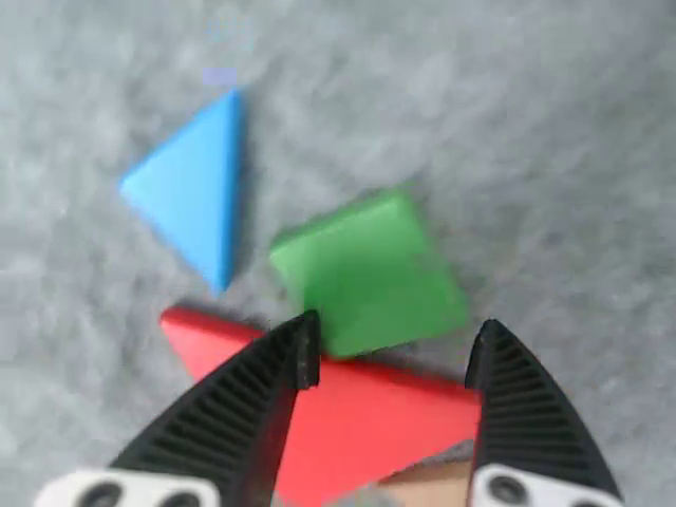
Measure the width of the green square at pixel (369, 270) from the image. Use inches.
Roughly 1.2in
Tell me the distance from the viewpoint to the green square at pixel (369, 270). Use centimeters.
Roughly 10.6cm
